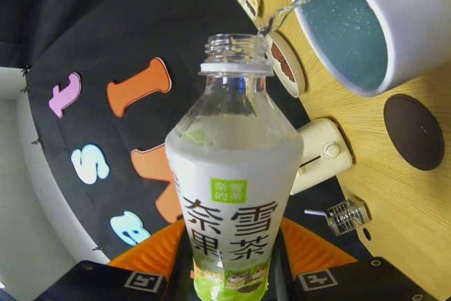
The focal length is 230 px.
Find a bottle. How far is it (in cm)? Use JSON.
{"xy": [234, 142], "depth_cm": 7.9}
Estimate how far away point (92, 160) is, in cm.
88.9
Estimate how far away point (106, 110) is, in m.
0.858
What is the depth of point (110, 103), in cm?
85.4
